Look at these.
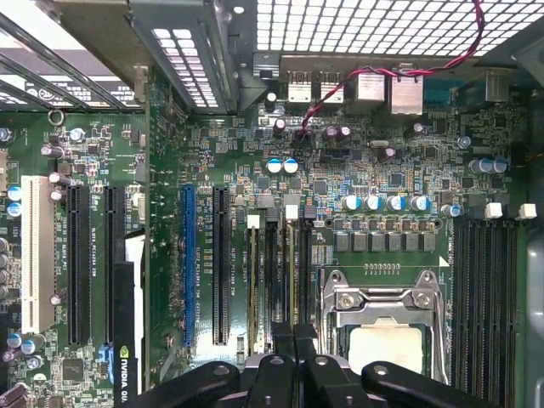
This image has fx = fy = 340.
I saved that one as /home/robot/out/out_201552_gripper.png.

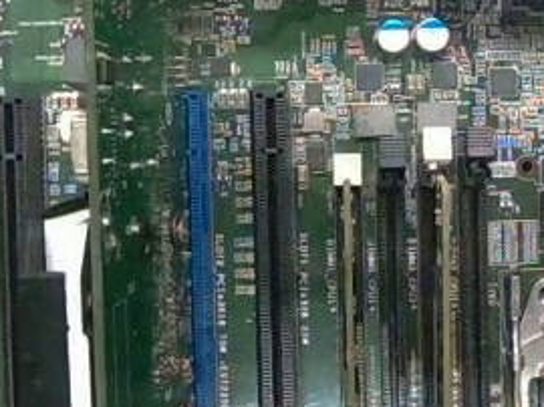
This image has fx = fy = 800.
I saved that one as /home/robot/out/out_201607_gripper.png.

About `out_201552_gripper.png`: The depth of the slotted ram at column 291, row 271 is twenty centimetres.
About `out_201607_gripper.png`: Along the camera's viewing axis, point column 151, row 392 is sixteen centimetres out.
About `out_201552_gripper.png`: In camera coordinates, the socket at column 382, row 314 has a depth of twenty centimetres.
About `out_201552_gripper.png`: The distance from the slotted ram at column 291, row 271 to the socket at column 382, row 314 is six centimetres.
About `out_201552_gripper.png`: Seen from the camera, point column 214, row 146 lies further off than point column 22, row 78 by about five centimetres.
